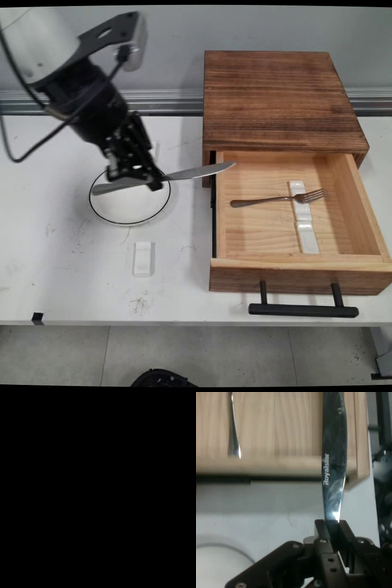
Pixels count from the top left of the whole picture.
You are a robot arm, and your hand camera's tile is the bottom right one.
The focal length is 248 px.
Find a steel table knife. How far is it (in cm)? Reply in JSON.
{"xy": [333, 460], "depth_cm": 17.4}
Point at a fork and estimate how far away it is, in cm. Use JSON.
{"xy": [234, 436], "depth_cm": 44.1}
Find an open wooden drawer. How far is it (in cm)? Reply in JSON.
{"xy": [260, 466], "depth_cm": 35.5}
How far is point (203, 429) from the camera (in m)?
0.448
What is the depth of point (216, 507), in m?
0.424
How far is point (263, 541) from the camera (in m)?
0.414
